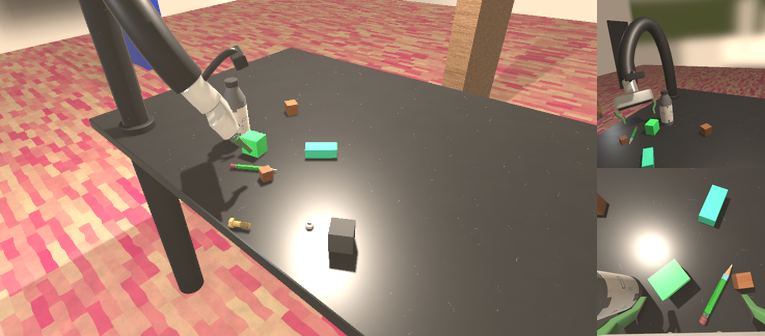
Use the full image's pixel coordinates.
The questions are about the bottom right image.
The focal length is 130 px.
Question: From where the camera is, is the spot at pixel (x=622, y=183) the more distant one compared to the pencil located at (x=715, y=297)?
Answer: Yes.

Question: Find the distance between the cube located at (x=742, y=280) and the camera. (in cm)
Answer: 18.2 centimeters.

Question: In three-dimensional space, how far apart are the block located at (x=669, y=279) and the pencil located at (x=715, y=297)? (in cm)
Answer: 7.9 centimeters.

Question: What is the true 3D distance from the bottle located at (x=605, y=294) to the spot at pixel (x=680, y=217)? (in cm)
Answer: 17.4 centimeters.

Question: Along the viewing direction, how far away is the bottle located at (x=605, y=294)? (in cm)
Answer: 12.6 centimeters.

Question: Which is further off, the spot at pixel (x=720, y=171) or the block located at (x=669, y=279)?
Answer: The spot at pixel (x=720, y=171).

